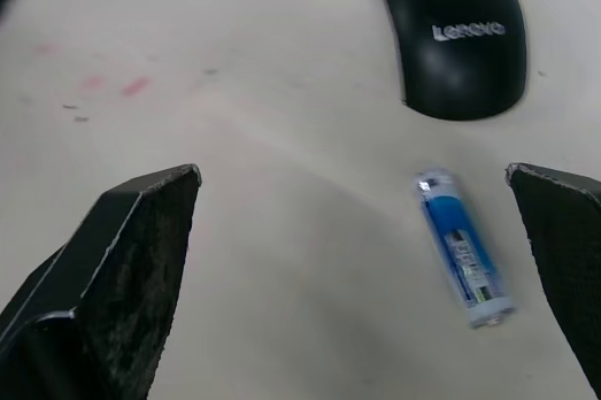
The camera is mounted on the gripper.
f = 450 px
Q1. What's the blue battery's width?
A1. 1.3 centimeters

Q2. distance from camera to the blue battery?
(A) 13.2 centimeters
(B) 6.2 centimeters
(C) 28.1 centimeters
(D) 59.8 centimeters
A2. A

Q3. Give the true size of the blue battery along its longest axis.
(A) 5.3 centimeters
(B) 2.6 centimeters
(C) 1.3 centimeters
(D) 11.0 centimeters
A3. A

